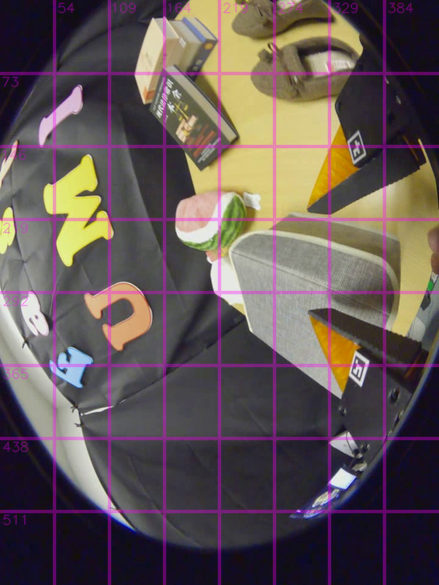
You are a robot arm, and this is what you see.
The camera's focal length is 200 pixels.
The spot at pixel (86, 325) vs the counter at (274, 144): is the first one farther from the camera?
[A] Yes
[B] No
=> A
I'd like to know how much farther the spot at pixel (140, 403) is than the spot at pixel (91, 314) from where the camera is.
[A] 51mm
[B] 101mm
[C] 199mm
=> C
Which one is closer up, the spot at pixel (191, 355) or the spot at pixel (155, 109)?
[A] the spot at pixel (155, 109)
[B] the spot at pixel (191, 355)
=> A
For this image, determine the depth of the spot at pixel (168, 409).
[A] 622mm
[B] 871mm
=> B
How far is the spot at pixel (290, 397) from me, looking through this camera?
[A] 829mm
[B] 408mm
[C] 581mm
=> A
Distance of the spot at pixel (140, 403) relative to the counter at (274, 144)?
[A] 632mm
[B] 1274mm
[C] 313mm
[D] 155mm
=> B
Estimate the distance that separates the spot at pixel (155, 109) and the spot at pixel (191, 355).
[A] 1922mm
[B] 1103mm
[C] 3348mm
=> B
